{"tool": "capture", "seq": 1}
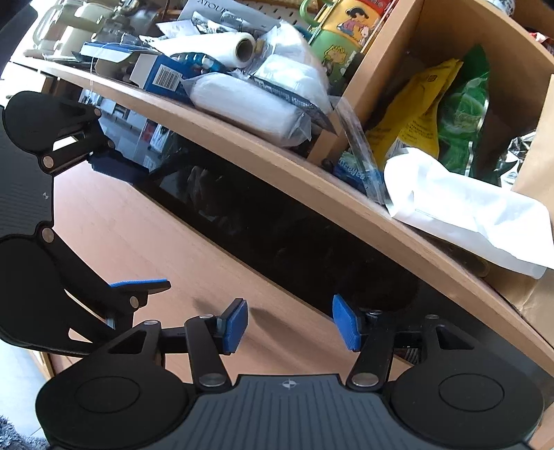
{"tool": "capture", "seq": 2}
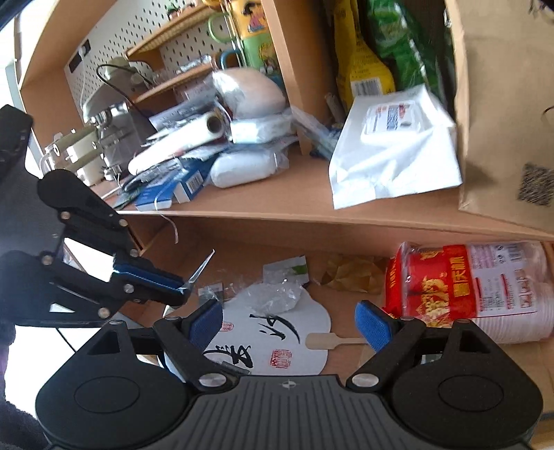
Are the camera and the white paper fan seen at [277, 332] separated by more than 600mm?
No

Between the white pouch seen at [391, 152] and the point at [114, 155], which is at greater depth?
The point at [114, 155]

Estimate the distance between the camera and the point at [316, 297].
386mm

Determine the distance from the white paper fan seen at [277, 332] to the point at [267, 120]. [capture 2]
277mm

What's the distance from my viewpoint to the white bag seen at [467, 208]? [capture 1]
93mm

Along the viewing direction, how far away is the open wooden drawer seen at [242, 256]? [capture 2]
500mm

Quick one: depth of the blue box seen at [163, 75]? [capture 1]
142mm

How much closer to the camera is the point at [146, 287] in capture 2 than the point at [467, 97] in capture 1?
51mm

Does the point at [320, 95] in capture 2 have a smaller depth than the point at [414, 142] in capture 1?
No

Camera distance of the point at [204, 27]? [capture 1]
181mm

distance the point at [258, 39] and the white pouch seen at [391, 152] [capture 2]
293mm

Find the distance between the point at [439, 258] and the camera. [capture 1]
98mm

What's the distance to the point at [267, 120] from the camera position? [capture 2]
257mm

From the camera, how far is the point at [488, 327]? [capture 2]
207mm

